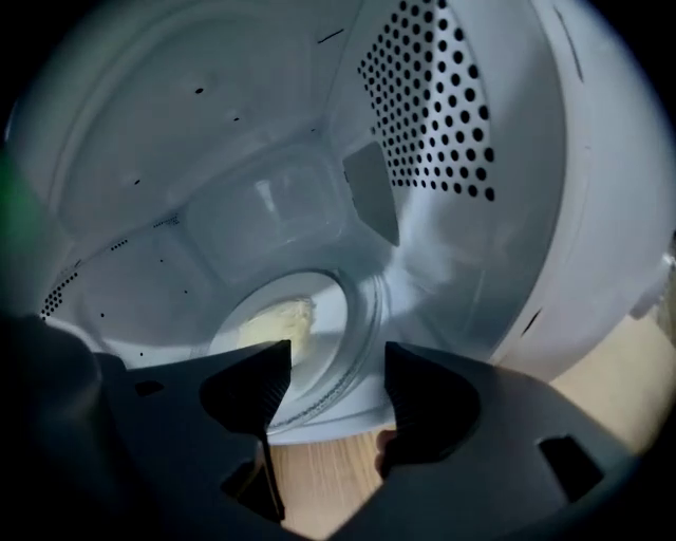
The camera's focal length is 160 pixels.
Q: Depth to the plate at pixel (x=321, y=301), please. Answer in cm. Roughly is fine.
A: 15 centimetres
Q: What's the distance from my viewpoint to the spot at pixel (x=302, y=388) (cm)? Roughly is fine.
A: 9 centimetres
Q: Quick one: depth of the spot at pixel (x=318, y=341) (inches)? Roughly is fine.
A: 5 inches
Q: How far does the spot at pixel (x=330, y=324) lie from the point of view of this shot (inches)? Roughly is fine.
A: 5 inches
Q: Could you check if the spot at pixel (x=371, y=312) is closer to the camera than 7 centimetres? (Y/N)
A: N
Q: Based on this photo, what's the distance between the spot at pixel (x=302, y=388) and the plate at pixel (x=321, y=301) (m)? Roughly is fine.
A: 0.07 metres
